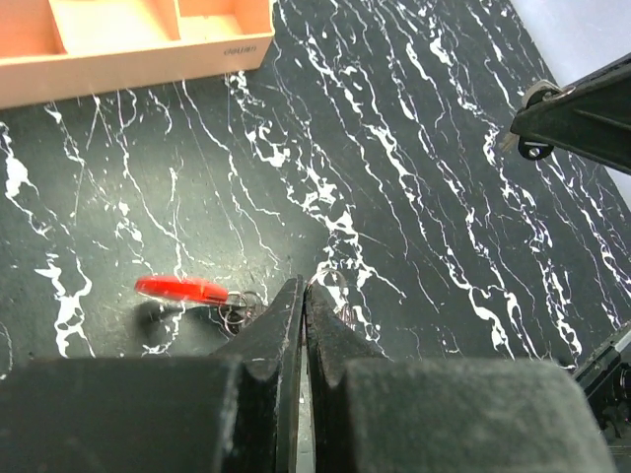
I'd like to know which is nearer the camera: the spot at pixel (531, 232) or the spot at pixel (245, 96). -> Closer: the spot at pixel (245, 96)
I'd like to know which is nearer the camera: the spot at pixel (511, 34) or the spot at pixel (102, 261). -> Closer: the spot at pixel (102, 261)
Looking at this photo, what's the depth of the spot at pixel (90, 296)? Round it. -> Around 25 centimeters.
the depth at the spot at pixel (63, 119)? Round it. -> I'd say 28 centimeters.
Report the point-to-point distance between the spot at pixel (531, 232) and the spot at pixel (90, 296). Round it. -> About 46 centimeters.
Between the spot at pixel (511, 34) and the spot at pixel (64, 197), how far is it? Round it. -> The distance is about 65 centimeters.
